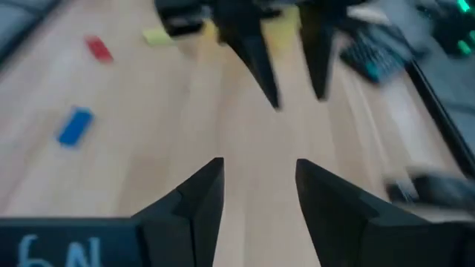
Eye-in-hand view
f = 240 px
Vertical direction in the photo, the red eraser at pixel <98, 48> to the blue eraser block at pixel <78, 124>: down.
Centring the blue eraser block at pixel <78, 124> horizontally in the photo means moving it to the right.
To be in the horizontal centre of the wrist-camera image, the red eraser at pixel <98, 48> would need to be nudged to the right.
